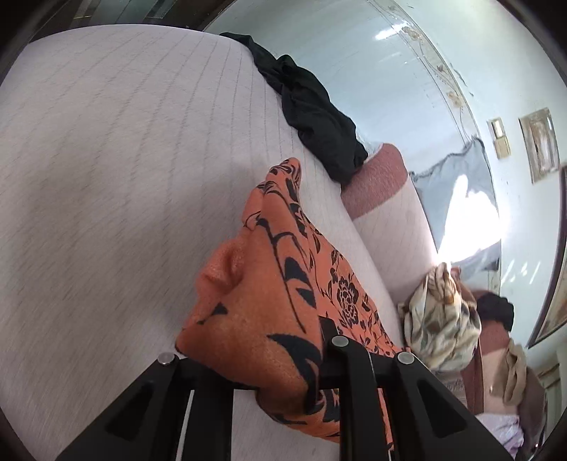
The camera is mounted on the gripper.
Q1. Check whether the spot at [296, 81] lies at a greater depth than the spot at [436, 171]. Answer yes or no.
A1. no

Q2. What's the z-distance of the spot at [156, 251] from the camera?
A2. 129 mm

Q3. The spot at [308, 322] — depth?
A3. 68 mm

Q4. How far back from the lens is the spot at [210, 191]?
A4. 187 mm

